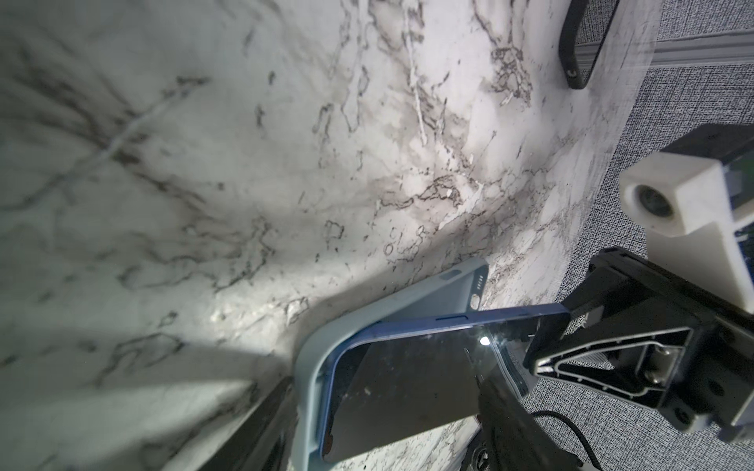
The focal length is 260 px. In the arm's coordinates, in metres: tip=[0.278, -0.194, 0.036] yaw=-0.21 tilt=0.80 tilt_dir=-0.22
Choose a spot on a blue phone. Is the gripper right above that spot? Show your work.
Blue phone: at (411, 383)
Spot straight below the gripper: (357, 368)
Gap right in the image ≈ 0.025 m
Gap up in the image ≈ -0.025 m
Image right, in the arm's axes = (cos(yaw), sin(yaw)) = (cos(-0.21), sin(-0.21)) = (0.978, -0.208)
Image up, in the arm's axes = (-sin(yaw), cos(yaw)) = (0.208, 0.978)
Move = gap right · image right + gap up · image up = 0.025 · (0.978, -0.208) + (-0.025) · (0.208, 0.978) = (0.019, -0.030) m
Target = tip + move = (0.278, -0.194) + (0.019, -0.030) = (0.297, -0.224) m
Distance to move = √(0.019² + (-0.030)²) = 0.036 m
Lined up (within 0.02 m)? 0.036 ≥ 0.02, so no
